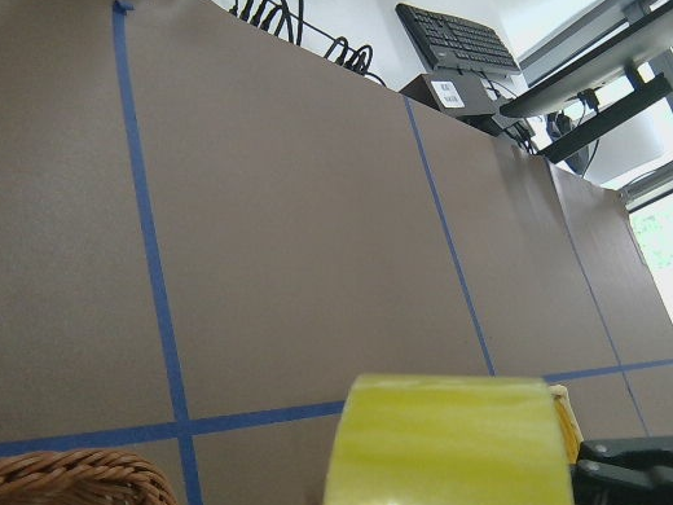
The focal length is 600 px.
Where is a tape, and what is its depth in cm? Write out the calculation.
Location: (457, 482)
Endpoints: (326, 480), (571, 480)
Apparent span = 571 - 326 = 245 px
True span ~ 6.2 cm
Distance from the camera = focal length * true span / apparent span = 600 * 6.2 / 245 = 15.2 cm
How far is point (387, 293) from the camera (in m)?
0.605
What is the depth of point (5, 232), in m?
0.354
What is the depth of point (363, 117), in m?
0.704
